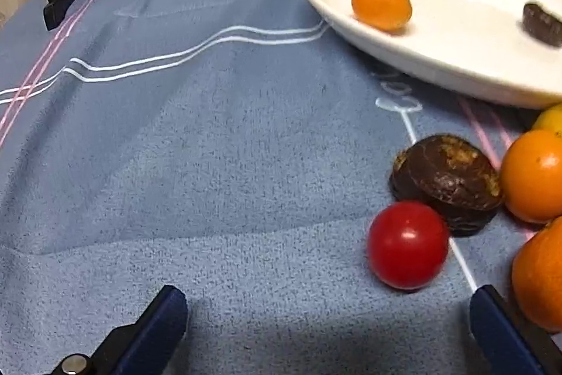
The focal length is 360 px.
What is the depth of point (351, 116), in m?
0.173
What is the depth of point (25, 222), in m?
0.134
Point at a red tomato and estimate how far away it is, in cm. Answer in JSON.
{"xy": [407, 244], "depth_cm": 11.0}
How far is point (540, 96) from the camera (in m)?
0.143
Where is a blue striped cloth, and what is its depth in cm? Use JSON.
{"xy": [127, 157], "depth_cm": 16.0}
